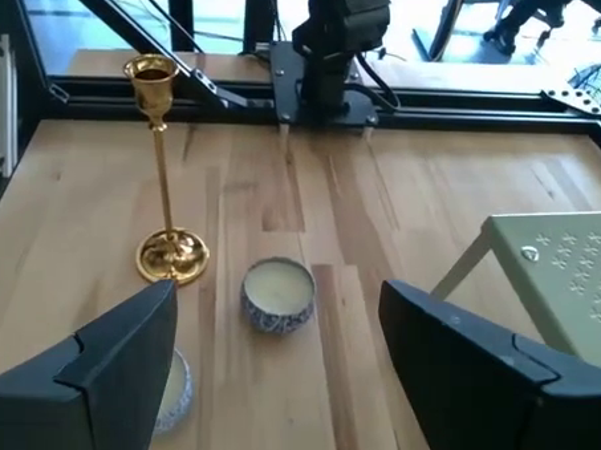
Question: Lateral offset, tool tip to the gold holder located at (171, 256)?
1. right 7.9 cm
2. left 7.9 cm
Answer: 2

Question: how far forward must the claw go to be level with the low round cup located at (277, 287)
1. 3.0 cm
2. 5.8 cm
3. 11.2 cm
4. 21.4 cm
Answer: 4

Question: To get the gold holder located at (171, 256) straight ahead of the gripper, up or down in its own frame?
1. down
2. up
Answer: 1

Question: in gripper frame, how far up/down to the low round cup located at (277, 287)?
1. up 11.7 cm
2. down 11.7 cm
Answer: 2

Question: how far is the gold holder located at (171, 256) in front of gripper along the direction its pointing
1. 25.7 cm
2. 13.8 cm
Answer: 1

